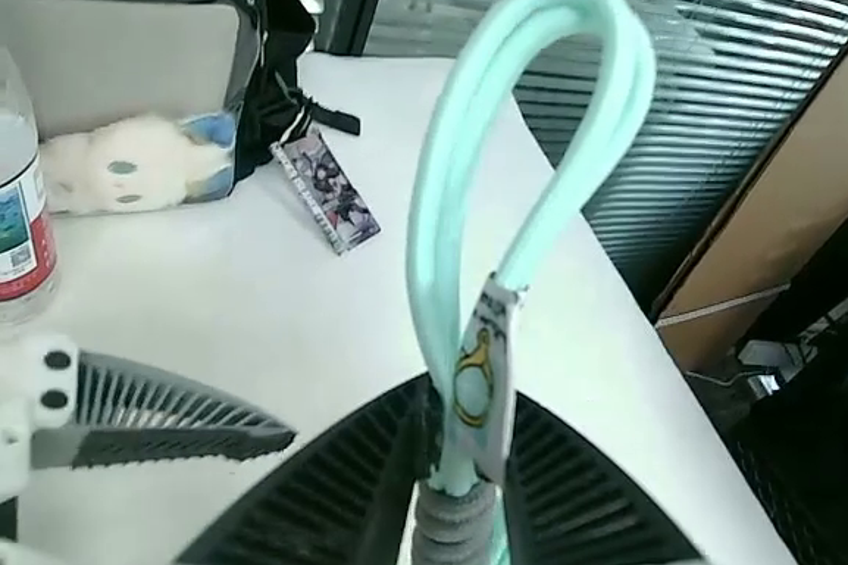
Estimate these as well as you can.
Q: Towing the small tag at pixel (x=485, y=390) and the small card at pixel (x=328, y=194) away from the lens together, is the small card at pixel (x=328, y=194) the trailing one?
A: No
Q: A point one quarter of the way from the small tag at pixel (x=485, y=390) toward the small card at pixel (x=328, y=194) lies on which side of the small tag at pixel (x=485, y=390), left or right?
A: Left
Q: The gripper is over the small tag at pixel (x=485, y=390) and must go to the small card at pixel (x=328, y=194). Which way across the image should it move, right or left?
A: Left
